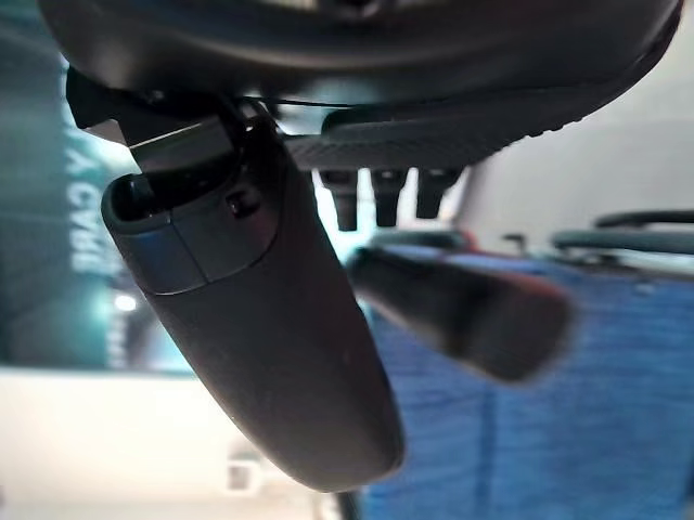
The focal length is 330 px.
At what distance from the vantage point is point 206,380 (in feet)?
0.215

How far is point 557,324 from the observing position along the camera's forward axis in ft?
0.232

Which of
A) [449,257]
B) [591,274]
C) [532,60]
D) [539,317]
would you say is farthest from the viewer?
[591,274]

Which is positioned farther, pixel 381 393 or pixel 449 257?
pixel 449 257

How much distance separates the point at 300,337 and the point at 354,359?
13 mm

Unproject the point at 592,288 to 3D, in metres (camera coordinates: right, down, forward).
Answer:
(0.205, 0.015, 0.269)

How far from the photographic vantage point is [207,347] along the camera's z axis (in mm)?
60

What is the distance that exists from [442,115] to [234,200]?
0.127 feet

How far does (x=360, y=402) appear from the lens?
0.226 feet

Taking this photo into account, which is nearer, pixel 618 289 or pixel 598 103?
pixel 598 103

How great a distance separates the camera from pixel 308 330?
6.0 cm

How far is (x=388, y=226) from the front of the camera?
13.8 cm

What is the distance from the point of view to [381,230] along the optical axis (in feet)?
0.462

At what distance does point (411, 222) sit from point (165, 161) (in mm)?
107

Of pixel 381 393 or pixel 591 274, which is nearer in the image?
pixel 381 393

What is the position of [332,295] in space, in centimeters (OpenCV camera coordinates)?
(-0.2, 0.5, 6.2)

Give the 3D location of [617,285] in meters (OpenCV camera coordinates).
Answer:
(0.231, 0.013, 0.274)

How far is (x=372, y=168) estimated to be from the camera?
0.086 metres

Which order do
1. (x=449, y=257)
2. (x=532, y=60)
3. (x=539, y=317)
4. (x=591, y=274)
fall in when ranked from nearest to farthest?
1. (x=532, y=60)
2. (x=539, y=317)
3. (x=449, y=257)
4. (x=591, y=274)

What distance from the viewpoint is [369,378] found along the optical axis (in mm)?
70

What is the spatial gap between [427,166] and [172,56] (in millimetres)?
58
